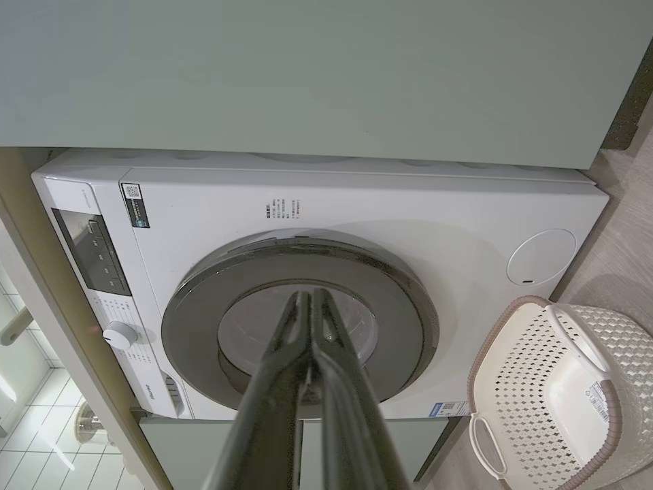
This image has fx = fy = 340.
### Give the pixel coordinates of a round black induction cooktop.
Not in frame

